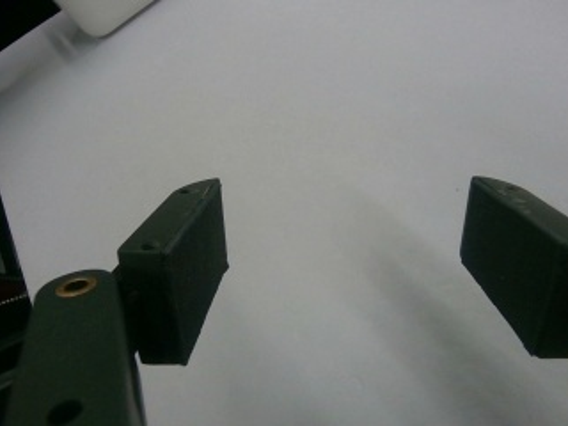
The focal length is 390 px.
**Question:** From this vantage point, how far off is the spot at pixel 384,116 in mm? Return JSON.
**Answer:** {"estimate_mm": 200}

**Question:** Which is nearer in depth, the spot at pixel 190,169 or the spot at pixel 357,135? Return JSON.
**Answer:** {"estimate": "spot at pixel 357,135"}

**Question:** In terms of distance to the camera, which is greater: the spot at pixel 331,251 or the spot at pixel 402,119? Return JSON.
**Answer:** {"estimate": "spot at pixel 402,119"}

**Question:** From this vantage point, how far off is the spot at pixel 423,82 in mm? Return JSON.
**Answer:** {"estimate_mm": 202}

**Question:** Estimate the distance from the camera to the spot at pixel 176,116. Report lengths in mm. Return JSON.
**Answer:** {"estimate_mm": 274}

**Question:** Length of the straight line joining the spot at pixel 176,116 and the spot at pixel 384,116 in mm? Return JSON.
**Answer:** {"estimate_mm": 148}

